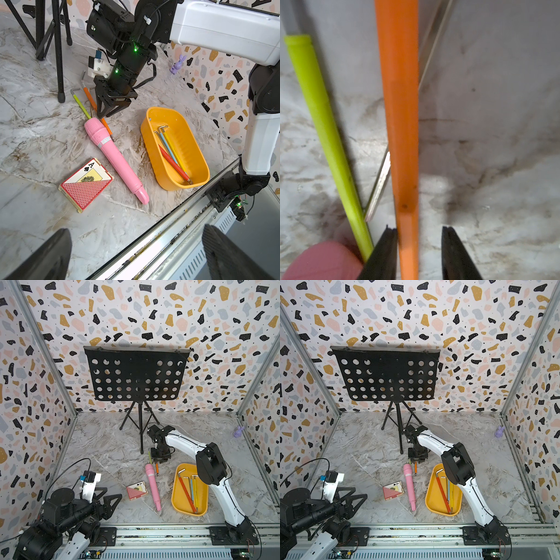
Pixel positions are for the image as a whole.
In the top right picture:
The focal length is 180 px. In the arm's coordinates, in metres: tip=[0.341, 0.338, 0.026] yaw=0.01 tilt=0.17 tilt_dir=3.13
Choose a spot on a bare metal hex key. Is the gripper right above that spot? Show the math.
Bare metal hex key: pixel (380, 187)
Where the gripper would land: (421, 237)
Offset right in the picture ~ -0.023 m
Offset up in the picture ~ 0.022 m
Picture right, in the arm's axes = (cos(yaw), sin(yaw)) = (cos(0.01), sin(0.01)) = (1.000, 0.010)
Picture up, in the arm's axes = (-sin(yaw), cos(yaw)) = (-0.010, 1.000)
Move = offset right * picture right + offset up * picture up = -0.023 * (1.000, 0.010) + 0.022 * (-0.010, 1.000) = (-0.023, 0.022) m
Target = tip + move = (0.341, 0.338) + (-0.023, 0.022) = (0.318, 0.360) m
Length of the move = sqrt((-0.023)**2 + 0.022**2) = 0.032 m
Lined up (within 0.02 m)? 0.032 >= 0.02, so no
